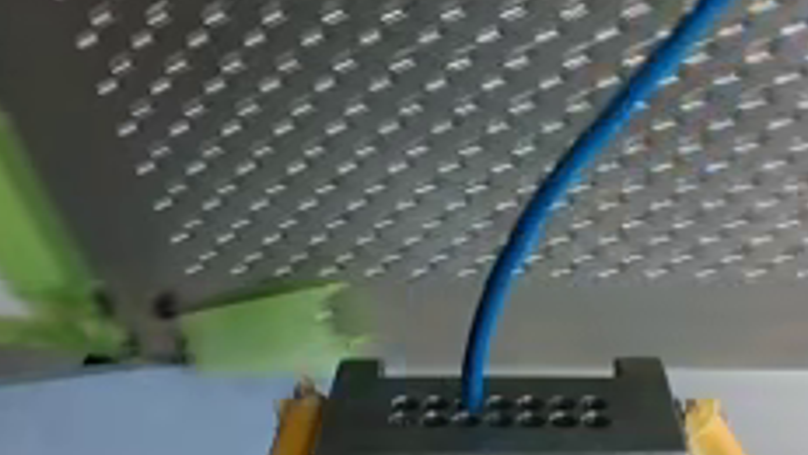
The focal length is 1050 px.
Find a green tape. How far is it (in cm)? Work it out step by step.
Position in the image: (271, 334)
Edge pixels: (187, 349), (346, 324)
Apparent size = √((346 − 187)² + (349 − 324)²) = 161 px
True size ≈ 7.7 cm
Depth = focal length × true size ÷ apparent size = 1050 × 7.7 ÷ 161 = 50.2 cm
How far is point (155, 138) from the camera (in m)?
0.401
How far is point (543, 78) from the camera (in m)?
0.366
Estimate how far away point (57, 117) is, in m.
0.396
